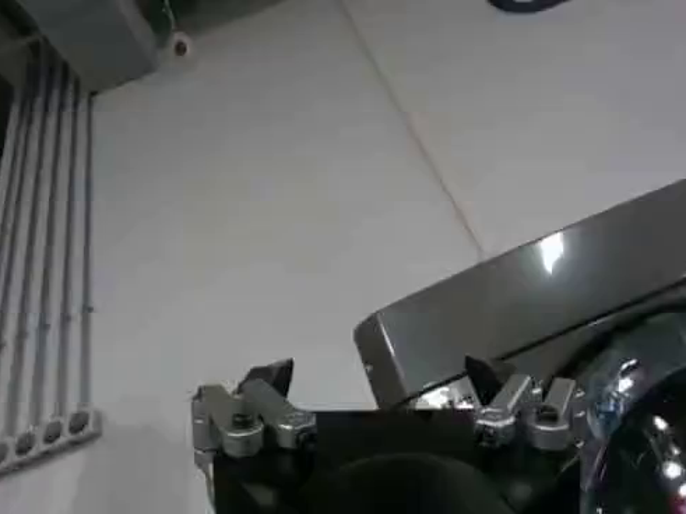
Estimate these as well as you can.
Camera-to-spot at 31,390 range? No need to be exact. 1.4 meters
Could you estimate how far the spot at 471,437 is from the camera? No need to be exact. 0.3 meters
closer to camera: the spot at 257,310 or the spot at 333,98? the spot at 257,310
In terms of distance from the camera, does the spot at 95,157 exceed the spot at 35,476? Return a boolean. true
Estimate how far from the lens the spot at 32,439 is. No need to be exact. 1.3 meters
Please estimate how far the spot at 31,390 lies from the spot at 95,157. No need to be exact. 1.0 meters
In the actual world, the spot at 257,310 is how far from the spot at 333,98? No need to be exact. 0.9 meters
